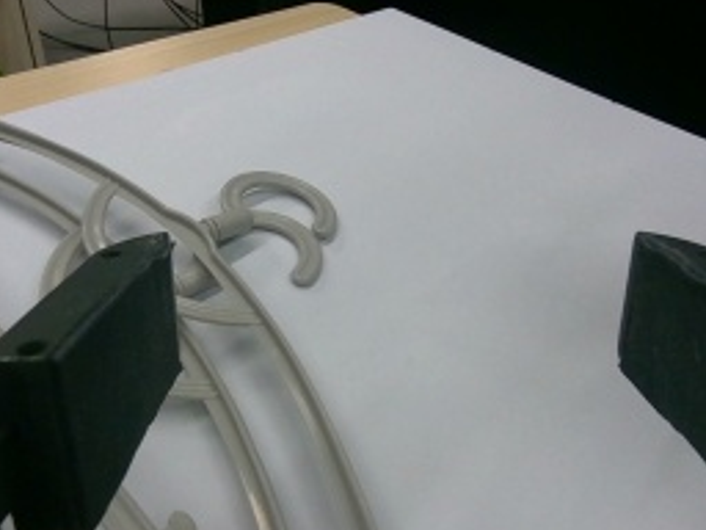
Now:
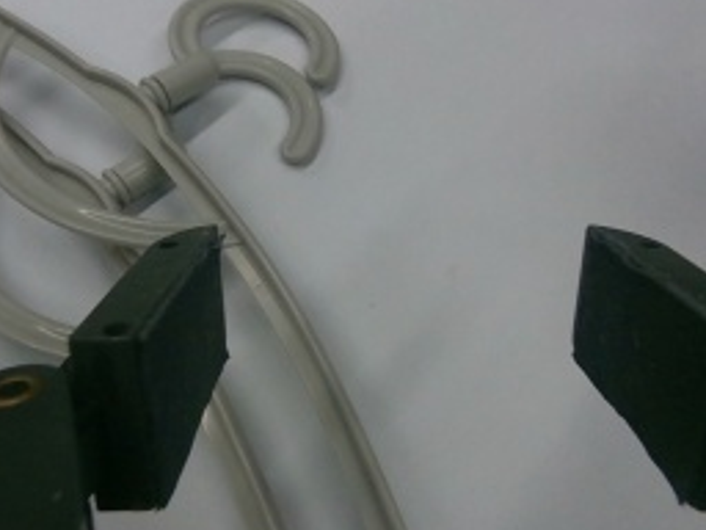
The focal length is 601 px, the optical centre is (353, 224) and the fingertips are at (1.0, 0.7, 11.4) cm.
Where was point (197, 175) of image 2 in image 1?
[237, 280]
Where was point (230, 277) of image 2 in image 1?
[254, 350]
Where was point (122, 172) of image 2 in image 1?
[182, 277]
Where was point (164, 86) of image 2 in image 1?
[217, 225]
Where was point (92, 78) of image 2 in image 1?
[168, 216]
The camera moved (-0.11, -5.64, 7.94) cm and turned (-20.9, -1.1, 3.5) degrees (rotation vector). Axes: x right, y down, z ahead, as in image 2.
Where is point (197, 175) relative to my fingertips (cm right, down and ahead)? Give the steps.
Match in image 1: (237, 280)
Lens distortion: small
Without the rotation = (237, 280) rotated by (20.9, 1.1, -3.5) degrees = (242, 64)
Disparity in y = 64 - 175 = -111 px
Pixels from centre = 64 - 224 = -160 px
Depth = (focal length * move down - pixels from centre * move ahead) / disparity = (601 * (-5.64) - (-160) * 7.94) / (-111) = (-3389.64 - (-1270.4)) / (-111) = -2119.24 / (-111) = 19.1 cm
Right of the camera = (x - centre x) * depth / focal length = (197 - 353) * 19.1 / 601 = -5.0 cm
Down from the camera = (y - centre y) * depth / focal length = (175 - 224) * 19.1 / 601 = -1.6 cm
Offset = (right, down, depth) - fingertips = (-5.0, -1.6, 19.1) - (1.0, 0.7, 11.4) = (-6.0, -2.3, 7.7) cm
If I closed now, would that point be between the fingertips? no
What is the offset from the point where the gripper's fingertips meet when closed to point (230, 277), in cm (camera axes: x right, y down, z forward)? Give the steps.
Match in image 1: (254, 350)
Lens distortion: small
Without the rotation = (254, 350) rotated by (20.9, 1.1, -3.5) degrees = (268, 134)
Disparity in y = 134 - 277 = -143 px
Pixels from centre = 134 - 224 = -90 px
Depth = (focal length * move down - pixels from centre * move ahead) / disparity = (601 * (-5.64) - (-90) * 7.94) / (-143) = (-3389.64 - (-714.6)) / (-143) = -2675.04 / (-143) = 18.7 cm
Right of the camera = (x - centre x) * depth / focal length = (230 - 353) * 18.7 / 601 = -3.8 cm
Down from the camera = (y - centre y) * depth / focal length = (277 - 224) * 18.7 / 601 = 1.6 cm
Offset = (right, down, depth) - fingertips = (-3.8, 1.6, 18.7) - (1.0, 0.7, 11.4) = (-4.8, 0.9, 7.3) cm
If I closed now, would that point be between the fingertips? no
